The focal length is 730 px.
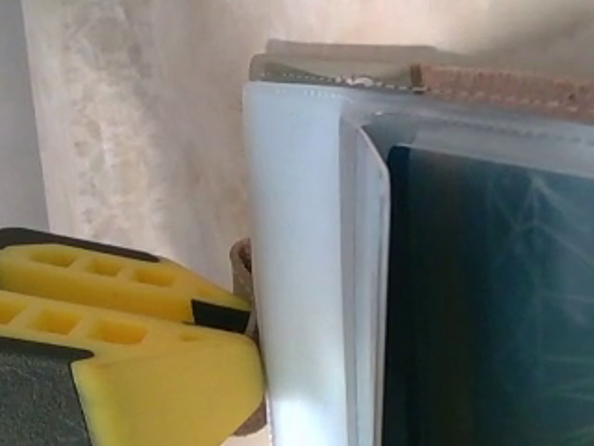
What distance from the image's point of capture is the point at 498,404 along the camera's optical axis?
88mm

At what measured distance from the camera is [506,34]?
8.5cm

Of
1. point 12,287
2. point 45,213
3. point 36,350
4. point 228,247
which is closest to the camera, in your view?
point 36,350

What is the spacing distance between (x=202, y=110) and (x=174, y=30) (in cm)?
2.7

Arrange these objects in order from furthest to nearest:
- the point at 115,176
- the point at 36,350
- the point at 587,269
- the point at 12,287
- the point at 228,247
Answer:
1. the point at 115,176
2. the point at 228,247
3. the point at 12,287
4. the point at 36,350
5. the point at 587,269

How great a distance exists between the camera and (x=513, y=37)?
8.4 cm

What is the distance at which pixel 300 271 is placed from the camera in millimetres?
135

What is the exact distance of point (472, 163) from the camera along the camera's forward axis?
8.9cm

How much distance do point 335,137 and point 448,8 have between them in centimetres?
3.0

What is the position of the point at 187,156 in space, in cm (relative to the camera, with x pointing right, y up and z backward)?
(-3.1, 1.9, -21.3)

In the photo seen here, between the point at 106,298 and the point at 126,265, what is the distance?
0.015 meters

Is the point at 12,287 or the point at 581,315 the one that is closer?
the point at 581,315

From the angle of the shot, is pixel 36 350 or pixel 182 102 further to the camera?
pixel 182 102

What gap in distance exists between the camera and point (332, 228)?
122 millimetres

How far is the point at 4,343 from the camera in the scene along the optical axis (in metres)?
0.132

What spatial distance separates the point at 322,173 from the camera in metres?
0.122

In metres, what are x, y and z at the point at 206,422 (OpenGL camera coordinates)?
(-0.018, -0.040, -0.146)

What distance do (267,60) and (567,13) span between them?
8.2 cm

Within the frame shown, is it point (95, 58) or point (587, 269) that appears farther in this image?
point (95, 58)

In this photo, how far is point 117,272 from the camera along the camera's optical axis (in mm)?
178

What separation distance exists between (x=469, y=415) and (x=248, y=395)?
0.069 meters

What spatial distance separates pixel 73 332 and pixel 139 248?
0.155 m

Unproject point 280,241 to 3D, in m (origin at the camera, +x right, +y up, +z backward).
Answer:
(-0.003, -0.004, -0.141)
